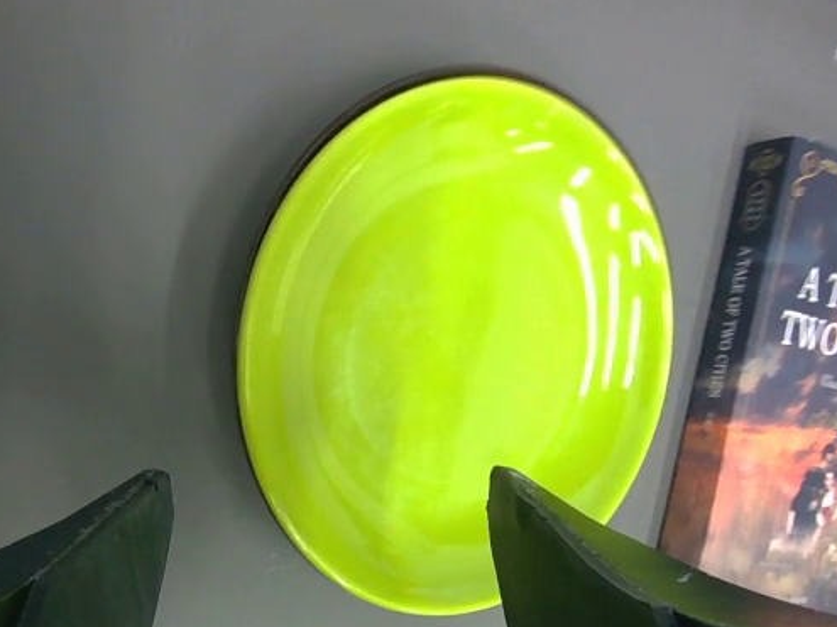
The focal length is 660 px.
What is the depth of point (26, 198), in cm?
15.2
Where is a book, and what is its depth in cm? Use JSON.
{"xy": [760, 512], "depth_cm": 27.1}
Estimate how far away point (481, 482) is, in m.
0.213
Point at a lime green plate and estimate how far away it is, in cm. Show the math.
Position in the image: (459, 305)
Opposite edges: (401, 611), (508, 79)
Apparent size = sqrt((508 - 401)**2 + (611 - 79)**2) = 543 px
Actual size ~ 14.8 cm
Depth = focal length * actual size / apparent size = 660 * 14.8 / 543 = 18.0 cm
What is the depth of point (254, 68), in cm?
17.0
